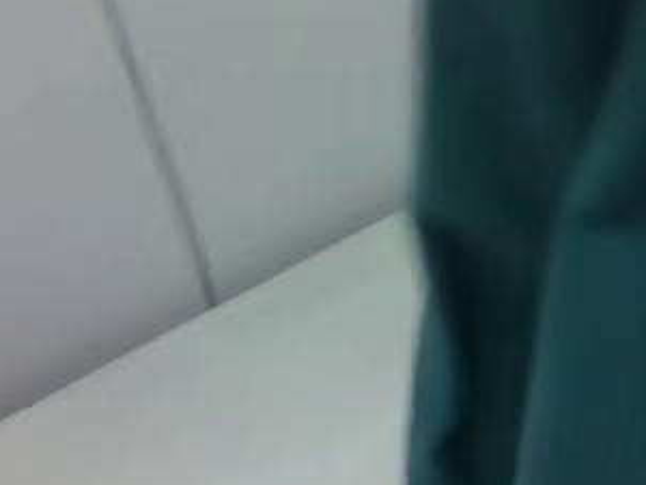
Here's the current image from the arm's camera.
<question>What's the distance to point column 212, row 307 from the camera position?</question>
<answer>about 698 millimeters</answer>
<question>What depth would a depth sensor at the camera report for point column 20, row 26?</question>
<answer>about 616 millimeters</answer>
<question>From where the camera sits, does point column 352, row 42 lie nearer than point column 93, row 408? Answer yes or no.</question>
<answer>no</answer>
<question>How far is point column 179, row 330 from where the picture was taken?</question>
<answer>about 665 millimeters</answer>
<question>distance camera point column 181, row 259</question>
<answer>about 683 millimeters</answer>
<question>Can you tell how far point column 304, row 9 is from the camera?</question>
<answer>about 691 millimeters</answer>
